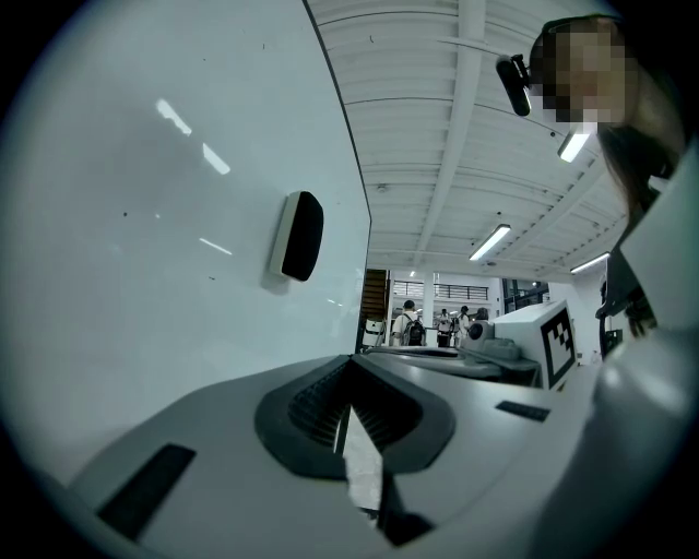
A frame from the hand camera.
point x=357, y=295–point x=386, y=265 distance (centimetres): 272.5
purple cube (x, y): no purple cube visible
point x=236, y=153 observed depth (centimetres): 11.7
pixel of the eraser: x=298, y=235
